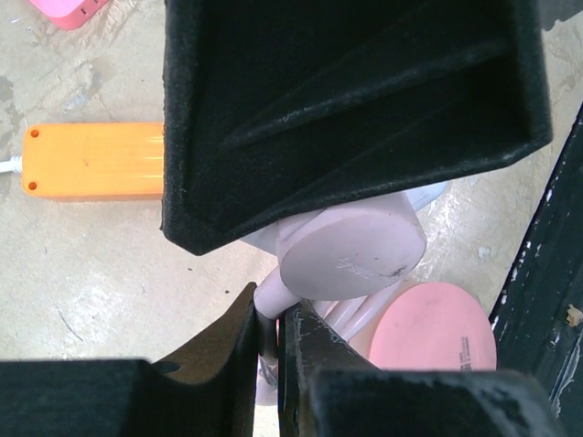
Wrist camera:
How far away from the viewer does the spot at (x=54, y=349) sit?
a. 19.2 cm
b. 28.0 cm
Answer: b
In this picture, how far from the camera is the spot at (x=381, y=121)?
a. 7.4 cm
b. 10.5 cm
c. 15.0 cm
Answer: a
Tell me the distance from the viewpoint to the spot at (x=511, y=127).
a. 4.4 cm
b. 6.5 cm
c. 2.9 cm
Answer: b
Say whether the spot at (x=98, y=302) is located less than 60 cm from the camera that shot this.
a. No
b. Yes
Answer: b
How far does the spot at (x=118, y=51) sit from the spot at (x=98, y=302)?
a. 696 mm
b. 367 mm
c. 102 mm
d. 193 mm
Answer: d
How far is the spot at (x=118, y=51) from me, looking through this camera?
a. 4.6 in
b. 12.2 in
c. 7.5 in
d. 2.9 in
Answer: b
